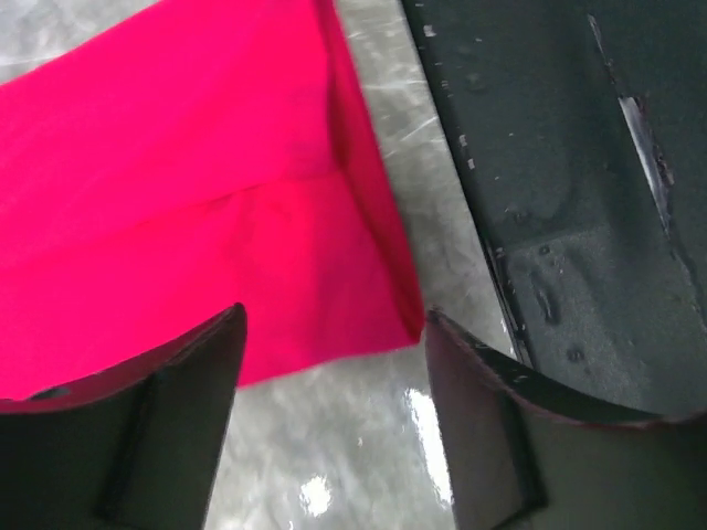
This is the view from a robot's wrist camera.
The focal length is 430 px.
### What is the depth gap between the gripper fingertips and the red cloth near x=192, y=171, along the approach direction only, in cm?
9.7 centimetres

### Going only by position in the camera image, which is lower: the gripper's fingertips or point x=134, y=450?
point x=134, y=450

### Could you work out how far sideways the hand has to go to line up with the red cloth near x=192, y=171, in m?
left: 0.078 metres

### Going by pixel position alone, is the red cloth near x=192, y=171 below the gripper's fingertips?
no

